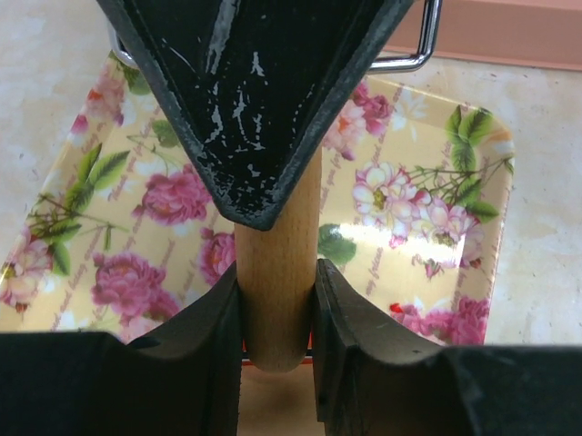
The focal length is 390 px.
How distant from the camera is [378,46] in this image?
2.40 inches

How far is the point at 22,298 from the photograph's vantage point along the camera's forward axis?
18.0 cm

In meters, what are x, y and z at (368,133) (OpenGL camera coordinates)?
(0.041, 0.045, -0.211)

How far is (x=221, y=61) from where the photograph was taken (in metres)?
0.066

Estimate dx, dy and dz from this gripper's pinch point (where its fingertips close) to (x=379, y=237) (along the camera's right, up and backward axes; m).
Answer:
(0.047, 0.010, -0.047)

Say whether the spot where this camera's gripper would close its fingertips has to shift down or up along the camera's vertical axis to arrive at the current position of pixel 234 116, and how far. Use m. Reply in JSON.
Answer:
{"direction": "up", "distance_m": 0.038}

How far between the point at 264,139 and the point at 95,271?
0.150 metres

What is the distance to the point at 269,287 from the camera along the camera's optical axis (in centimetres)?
10.8

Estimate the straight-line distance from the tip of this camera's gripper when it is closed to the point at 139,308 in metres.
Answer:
0.080

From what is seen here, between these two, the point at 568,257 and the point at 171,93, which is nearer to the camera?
the point at 171,93

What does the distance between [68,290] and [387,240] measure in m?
0.156

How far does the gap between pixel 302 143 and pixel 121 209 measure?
15.0cm

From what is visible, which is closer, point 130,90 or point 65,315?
point 65,315

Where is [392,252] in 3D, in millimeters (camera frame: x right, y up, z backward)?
(50, -17, -194)

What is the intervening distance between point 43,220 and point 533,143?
0.256 meters

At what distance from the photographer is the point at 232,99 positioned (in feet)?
0.230

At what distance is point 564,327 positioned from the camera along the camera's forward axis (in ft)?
0.627

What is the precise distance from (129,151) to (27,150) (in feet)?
0.182

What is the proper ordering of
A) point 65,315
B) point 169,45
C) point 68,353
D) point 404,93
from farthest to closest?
1. point 404,93
2. point 65,315
3. point 169,45
4. point 68,353

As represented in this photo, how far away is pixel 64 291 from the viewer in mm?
184

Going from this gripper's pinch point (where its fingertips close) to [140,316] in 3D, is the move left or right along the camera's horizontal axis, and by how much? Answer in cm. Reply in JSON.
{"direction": "left", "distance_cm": 6.8}

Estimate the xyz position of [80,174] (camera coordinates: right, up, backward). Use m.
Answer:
(-0.107, 0.022, -0.197)

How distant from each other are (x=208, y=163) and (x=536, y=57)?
22.5cm

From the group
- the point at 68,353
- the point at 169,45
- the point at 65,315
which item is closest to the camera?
the point at 68,353

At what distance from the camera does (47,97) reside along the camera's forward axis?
213 millimetres

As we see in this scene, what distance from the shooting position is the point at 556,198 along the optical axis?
0.682 feet

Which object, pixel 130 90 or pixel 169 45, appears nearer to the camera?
pixel 169 45
